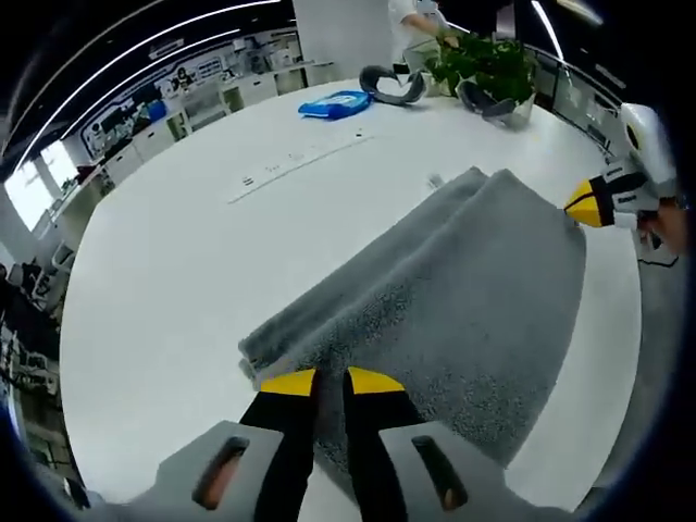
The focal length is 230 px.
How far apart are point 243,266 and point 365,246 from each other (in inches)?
4.51

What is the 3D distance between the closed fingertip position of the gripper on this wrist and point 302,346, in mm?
21

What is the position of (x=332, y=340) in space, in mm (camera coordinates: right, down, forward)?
(-4, 46, 135)

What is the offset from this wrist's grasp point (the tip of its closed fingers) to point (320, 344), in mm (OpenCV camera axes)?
(-9, -3, 9)

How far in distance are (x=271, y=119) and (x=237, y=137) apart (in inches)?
4.26

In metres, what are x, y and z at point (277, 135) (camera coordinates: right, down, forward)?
(-0.122, -0.257, 0.396)

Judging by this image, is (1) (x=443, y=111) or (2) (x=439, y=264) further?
(1) (x=443, y=111)

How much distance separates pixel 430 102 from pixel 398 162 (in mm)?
420

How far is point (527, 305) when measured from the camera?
0.14m

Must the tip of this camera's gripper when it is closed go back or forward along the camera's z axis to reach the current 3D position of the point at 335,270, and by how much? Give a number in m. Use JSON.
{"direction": "forward", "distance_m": 0.052}

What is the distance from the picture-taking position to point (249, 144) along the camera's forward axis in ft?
1.28

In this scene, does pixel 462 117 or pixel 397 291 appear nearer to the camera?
pixel 397 291

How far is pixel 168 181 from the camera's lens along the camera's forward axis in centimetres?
36.9

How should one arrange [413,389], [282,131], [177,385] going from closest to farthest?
[413,389], [177,385], [282,131]

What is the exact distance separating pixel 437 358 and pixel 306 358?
8.1cm

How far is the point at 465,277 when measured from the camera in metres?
0.16

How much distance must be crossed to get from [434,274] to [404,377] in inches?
3.08

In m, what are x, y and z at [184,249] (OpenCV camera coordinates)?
(-0.185, -0.018, 0.230)

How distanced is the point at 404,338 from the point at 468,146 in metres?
0.36

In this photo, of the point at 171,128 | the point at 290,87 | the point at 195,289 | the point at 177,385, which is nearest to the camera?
the point at 177,385

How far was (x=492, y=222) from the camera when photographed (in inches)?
7.50

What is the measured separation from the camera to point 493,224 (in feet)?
0.62

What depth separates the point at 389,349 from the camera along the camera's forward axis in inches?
5.25

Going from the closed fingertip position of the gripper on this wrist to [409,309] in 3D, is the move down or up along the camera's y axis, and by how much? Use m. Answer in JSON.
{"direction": "up", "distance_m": 0.021}

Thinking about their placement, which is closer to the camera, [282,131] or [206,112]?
[282,131]

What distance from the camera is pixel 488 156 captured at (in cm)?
29.7

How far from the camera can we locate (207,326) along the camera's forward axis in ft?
0.56
